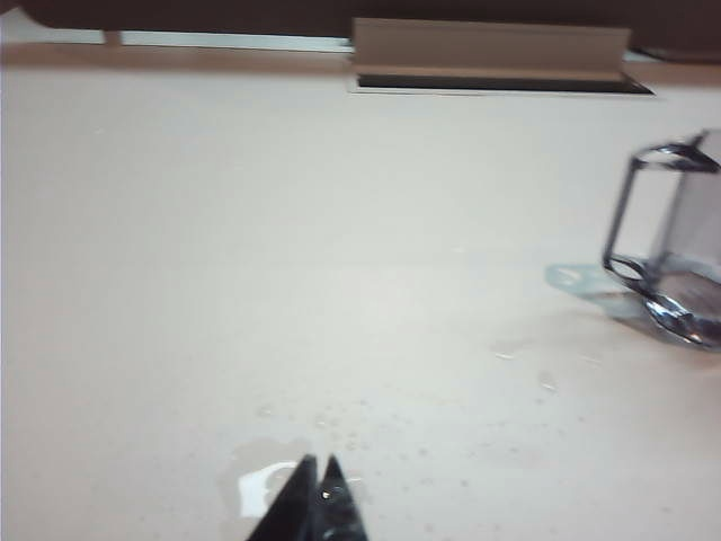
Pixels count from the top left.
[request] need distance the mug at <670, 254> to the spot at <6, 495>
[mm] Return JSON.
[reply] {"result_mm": 338}
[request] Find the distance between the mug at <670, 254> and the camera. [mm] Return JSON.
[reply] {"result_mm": 284}
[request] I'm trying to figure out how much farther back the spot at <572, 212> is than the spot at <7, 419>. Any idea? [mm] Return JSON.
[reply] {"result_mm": 175}
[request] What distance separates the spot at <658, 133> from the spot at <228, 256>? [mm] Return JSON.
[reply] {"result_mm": 471}
